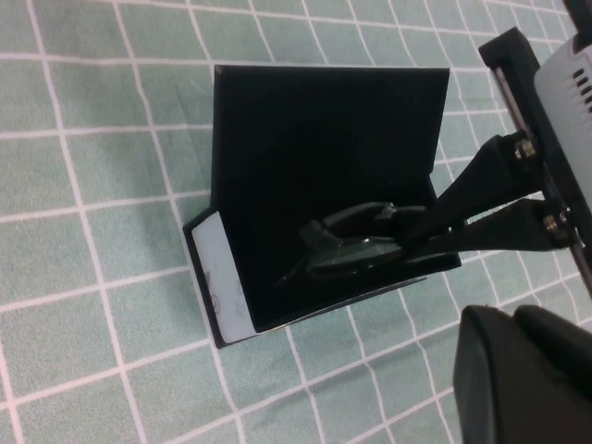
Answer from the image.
Can the camera see the case right now? Answer: Yep
